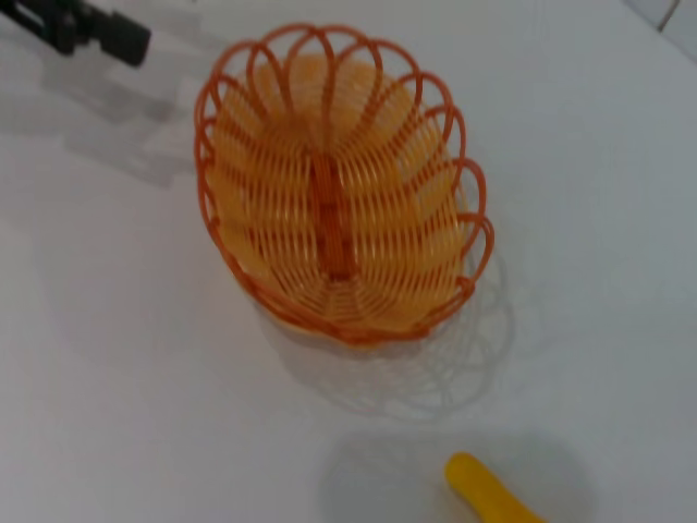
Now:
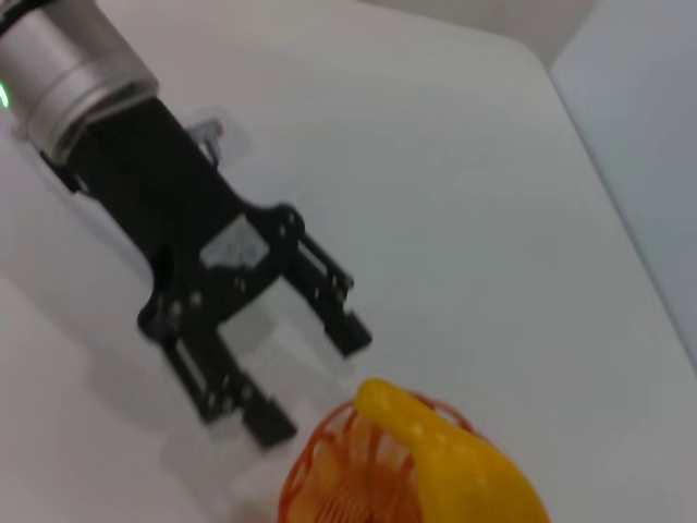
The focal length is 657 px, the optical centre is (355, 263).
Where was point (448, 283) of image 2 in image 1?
out of view
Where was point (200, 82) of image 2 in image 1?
out of view
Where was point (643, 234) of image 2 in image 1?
out of view
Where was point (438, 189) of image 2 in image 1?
out of view
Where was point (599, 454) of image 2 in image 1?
[514, 60]
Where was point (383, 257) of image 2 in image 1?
out of view
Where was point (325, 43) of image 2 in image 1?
out of view
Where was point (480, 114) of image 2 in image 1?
out of view
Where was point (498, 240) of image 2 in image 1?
out of view
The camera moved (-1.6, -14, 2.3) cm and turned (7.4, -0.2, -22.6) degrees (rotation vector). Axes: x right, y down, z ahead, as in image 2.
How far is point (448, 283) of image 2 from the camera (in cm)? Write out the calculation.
Match in image 1: out of view, so can't triangulate
Estimated depth: about 43.6 cm
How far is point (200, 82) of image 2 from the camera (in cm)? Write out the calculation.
Match in image 1: out of view, so can't triangulate
Estimated depth: about 46.3 cm
